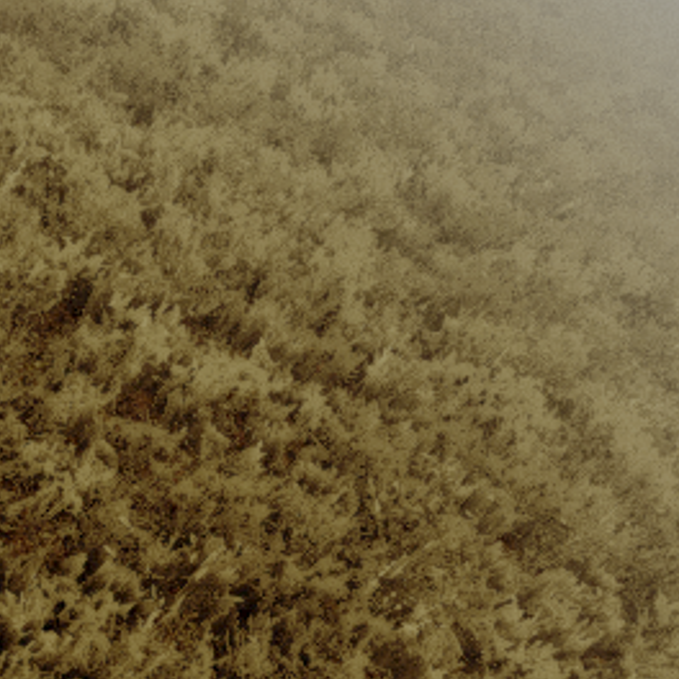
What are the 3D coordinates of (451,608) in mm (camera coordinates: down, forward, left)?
(1418, 4581, -547)

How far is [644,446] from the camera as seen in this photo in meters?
6.76

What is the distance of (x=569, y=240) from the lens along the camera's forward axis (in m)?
8.86

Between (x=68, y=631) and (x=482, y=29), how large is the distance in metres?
13.7

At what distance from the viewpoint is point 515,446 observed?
5824 mm

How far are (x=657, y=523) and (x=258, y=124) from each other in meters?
4.32

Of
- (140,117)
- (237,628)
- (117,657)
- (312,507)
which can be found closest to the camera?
(117,657)

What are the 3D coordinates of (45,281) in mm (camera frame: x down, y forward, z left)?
(-313, 4213, 1592)

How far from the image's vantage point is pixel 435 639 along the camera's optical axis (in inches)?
165

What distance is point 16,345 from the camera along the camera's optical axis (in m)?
3.83

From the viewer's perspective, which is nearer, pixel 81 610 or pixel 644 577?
pixel 81 610

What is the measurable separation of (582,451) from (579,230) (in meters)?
4.06

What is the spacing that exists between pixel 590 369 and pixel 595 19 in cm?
1796

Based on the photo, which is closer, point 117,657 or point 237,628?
point 117,657

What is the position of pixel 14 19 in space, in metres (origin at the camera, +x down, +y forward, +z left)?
(-2.37, 5.69, 2.40)

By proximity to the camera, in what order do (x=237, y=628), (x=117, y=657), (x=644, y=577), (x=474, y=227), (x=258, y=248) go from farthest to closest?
1. (x=474, y=227)
2. (x=644, y=577)
3. (x=258, y=248)
4. (x=237, y=628)
5. (x=117, y=657)

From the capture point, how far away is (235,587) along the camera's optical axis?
386 cm

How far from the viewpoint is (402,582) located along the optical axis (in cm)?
446

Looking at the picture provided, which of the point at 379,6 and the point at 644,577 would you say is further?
the point at 379,6

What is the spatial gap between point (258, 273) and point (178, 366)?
1.64 m

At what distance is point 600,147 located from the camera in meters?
13.3

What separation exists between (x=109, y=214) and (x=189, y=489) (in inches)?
73.3

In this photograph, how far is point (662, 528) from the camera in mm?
6168
